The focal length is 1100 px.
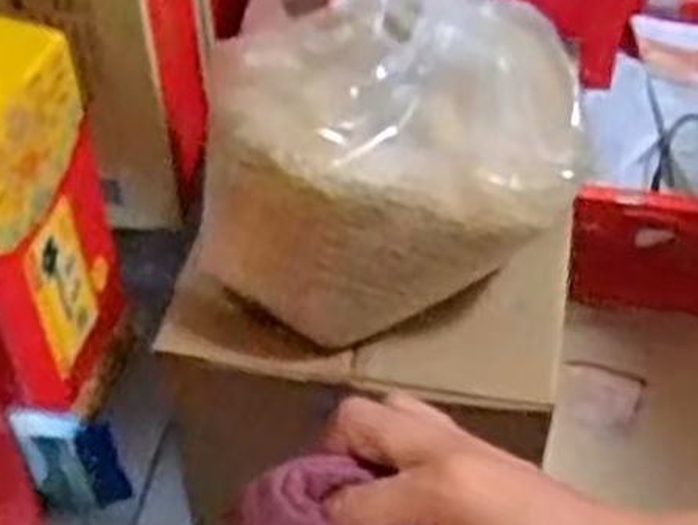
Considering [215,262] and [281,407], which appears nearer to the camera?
[215,262]

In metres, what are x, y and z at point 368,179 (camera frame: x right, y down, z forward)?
(0.011, -0.047, 0.623)

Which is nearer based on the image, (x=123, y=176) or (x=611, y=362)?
(x=123, y=176)

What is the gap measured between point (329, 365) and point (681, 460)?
1.477 metres

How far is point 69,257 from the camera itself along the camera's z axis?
0.657 meters

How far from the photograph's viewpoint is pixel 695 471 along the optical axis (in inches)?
78.03

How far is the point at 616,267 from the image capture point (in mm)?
1804

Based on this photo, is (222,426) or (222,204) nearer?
(222,204)

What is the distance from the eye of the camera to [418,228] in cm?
62.9

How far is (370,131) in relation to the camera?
64.3cm

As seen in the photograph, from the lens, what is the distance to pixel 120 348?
0.745m

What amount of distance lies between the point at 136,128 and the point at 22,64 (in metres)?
0.205

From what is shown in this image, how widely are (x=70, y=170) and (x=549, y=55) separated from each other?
303mm

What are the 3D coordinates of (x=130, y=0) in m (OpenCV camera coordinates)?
(-0.137, -0.165, 0.698)

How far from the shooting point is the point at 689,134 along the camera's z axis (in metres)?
1.938

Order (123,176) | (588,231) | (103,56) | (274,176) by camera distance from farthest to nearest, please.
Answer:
(588,231)
(123,176)
(103,56)
(274,176)

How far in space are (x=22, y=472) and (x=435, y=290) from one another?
0.865 feet

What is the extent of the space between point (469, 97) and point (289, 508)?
0.342 meters

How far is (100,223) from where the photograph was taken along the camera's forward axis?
27.22 inches

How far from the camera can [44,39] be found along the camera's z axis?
0.583 meters

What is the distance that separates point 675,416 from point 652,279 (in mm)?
290

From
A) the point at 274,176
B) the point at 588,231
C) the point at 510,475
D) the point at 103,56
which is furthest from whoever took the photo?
the point at 588,231

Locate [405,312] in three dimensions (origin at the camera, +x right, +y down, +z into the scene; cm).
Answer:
(3.4, 3.0, 66.2)
